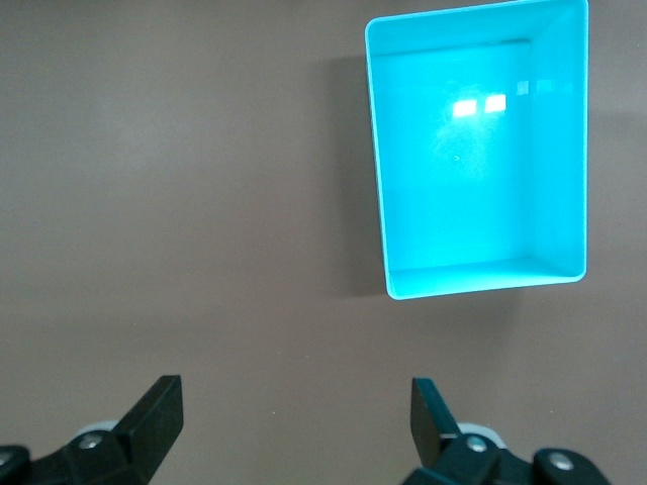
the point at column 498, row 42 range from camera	51 cm
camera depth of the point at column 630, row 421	60 cm
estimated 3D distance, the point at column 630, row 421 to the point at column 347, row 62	69 cm
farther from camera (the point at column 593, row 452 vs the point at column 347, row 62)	the point at column 593, row 452
